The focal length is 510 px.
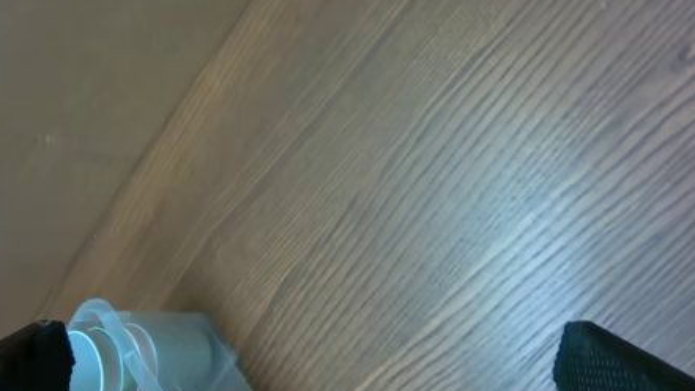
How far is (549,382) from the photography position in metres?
0.390

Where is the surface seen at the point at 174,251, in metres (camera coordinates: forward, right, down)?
(0.579, -0.200, 0.064)

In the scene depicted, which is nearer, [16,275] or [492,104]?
[492,104]

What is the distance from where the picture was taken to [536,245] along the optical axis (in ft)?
1.320

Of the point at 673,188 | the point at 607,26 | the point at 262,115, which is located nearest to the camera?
the point at 673,188

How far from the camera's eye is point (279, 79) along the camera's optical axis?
0.532 meters

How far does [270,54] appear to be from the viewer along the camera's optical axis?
0.541 m

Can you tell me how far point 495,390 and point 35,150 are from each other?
0.493 m

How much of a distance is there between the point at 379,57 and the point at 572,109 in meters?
0.175

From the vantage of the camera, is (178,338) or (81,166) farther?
(81,166)

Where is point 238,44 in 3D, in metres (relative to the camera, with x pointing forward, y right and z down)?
(0.564, -0.124, -0.171)

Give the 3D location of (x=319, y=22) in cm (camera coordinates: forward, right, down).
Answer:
(51.5, -3.0, -17.7)

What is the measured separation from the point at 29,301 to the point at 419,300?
54.4 cm

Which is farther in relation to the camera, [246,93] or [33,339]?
[246,93]

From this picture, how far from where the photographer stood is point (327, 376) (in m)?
0.474

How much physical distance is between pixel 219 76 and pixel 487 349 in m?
0.394

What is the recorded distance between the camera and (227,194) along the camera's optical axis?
0.549m

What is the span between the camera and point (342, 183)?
48.5cm

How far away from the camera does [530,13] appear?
16.48 inches

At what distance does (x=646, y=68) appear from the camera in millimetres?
378

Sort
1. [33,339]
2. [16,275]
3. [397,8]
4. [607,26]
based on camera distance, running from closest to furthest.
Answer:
[33,339], [607,26], [397,8], [16,275]

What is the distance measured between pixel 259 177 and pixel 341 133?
10.4 cm

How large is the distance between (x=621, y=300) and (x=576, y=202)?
7.3 cm
